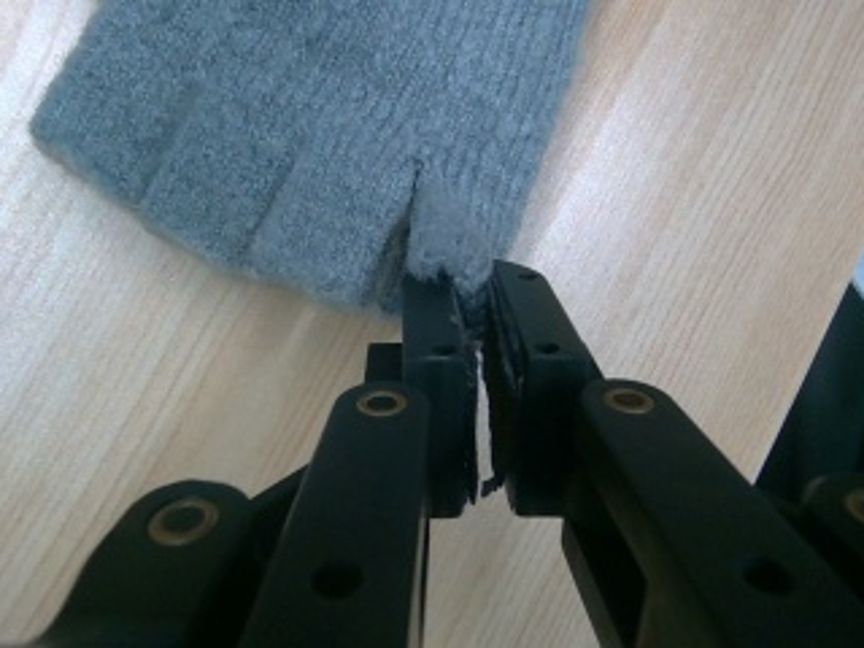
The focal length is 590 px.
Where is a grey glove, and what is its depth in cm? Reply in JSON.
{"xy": [311, 130], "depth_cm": 12.1}
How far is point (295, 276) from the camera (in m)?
0.12
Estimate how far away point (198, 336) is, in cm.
12.8
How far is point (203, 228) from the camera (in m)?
0.12
